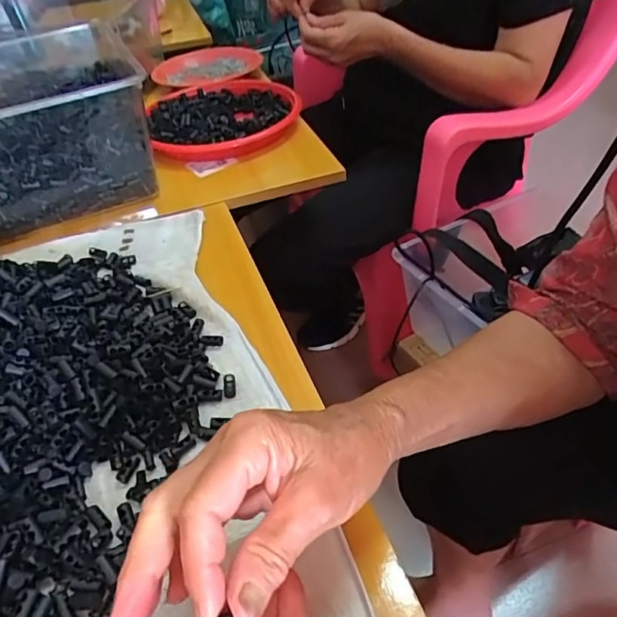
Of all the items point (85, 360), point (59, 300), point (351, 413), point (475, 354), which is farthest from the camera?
point (59, 300)

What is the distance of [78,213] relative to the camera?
0.609 m

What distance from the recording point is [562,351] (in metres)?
0.363

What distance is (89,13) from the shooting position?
1.255 meters

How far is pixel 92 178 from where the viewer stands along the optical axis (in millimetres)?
591

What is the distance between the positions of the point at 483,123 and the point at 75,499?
0.681 m

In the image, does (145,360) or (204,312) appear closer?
(145,360)

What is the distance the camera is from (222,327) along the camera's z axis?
0.455 meters

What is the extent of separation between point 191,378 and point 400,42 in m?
0.591

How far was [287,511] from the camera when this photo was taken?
23.6 cm

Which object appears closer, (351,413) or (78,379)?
(351,413)

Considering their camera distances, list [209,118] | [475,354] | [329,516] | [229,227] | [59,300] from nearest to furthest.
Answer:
[329,516], [475,354], [59,300], [229,227], [209,118]

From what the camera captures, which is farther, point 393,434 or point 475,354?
point 475,354

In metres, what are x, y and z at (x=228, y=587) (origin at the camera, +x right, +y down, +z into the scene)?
(-0.033, 0.117, 0.218)

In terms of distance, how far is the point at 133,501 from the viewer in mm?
344

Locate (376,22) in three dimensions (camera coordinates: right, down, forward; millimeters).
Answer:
(93, -396, 722)

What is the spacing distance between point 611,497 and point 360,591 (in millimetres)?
272

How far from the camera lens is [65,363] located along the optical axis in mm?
385

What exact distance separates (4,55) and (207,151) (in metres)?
0.424

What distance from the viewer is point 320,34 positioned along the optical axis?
72.7cm

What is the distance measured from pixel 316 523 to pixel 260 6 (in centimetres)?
180.5

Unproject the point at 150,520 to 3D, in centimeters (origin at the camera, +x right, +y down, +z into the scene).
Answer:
(-7.3, 9.8, 24.0)

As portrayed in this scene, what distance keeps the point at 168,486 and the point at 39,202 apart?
455 millimetres
